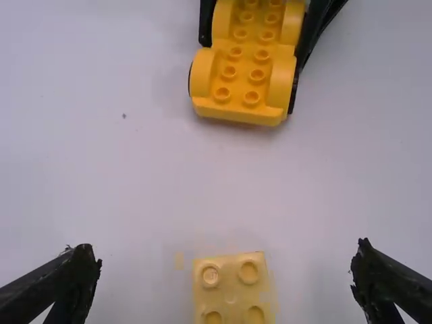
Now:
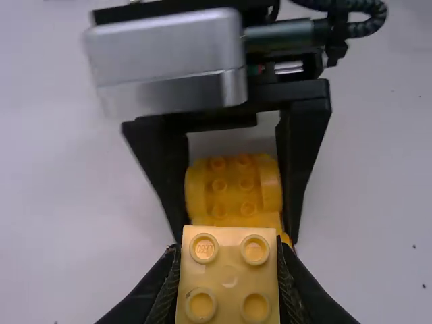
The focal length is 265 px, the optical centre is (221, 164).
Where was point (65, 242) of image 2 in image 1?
[135, 63]
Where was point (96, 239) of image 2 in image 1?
[165, 66]
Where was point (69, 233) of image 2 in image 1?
[140, 58]
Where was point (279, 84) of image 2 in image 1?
moved
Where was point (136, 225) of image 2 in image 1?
hidden
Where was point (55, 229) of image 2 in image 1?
[127, 53]
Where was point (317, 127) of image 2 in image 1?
moved
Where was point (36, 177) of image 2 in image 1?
[111, 10]
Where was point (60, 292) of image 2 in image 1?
[129, 98]
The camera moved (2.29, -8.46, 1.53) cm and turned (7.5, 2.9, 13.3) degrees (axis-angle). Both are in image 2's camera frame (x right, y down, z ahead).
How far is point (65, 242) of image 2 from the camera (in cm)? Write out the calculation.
In image 1: (135, 63)
Lens distortion: small
With the camera's turn undone = (135, 63) rotated by (-7.5, -2.9, -13.3) degrees = (107, 122)
Disparity in y = 122 - 242 = -120 px
Pixels from centre = 122 - 164 = -42 px
Depth = (focal length × move down - pixels from centre × move ahead) / disparity = (265 × (-8.46) - (-42) × 1.53) / (-120) = (-2241.9 - (-64.26)) / (-120) = -2177.64 / (-120) = 18.1 cm
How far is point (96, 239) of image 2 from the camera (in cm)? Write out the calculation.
In image 1: (165, 66)
Lens distortion: small
With the camera's turn undone = (165, 66) rotated by (-7.5, -2.9, -13.3) degrees = (136, 119)
Disparity in y = 119 - 239 = -120 px
Pixels from centre = 119 - 164 = -45 px
Depth = (focal length × move down - pixels from centre × move ahead) / disparity = (265 × (-8.46) - (-45) × 1.53) / (-120) = (-2241.9 - (-68.85)) / (-120) = -2173.05 / (-120) = 18.1 cm
